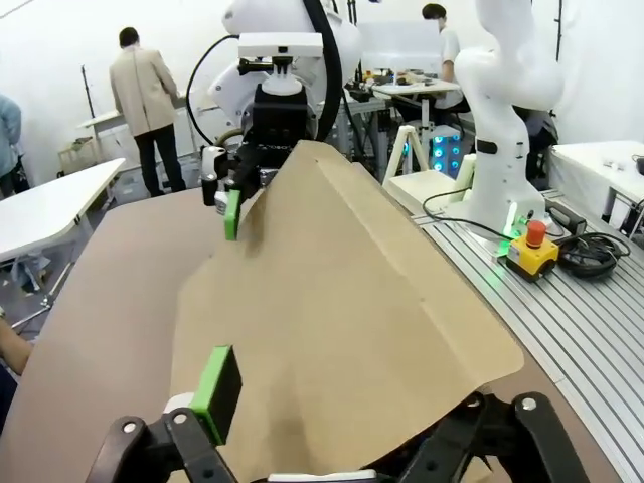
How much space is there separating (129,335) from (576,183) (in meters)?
2.674

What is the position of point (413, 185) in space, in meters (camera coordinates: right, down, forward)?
(0.302, -0.205, 1.176)

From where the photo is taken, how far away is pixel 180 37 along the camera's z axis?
3.080 metres

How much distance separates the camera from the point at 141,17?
112.09 inches

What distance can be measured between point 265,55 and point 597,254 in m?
0.724

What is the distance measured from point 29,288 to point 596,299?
9.435 ft

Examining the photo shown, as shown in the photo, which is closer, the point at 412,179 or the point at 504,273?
the point at 504,273

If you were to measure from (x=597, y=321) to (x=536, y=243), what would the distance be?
187mm

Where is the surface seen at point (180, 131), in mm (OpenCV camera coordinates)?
(-1406, -1154, 3325)

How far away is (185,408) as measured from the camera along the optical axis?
0.347 ft

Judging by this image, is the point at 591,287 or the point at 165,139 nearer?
the point at 591,287

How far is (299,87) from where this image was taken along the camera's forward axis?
33.7 cm

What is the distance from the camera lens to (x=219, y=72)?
10.996 feet

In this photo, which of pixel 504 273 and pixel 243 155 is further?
pixel 504 273

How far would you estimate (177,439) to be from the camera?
9.1 centimetres

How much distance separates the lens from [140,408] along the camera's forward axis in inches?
12.05

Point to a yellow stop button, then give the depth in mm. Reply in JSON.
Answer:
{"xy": [530, 247], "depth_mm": 604}

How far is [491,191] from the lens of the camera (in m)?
0.686
